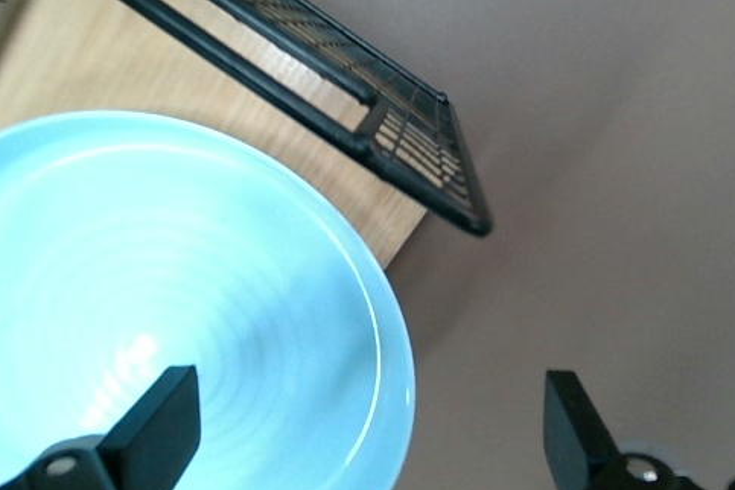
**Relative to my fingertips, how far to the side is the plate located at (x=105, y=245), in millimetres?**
98 mm left

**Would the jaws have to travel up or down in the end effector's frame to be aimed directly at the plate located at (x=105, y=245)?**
up

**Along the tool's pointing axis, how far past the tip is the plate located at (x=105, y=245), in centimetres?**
4.7 cm

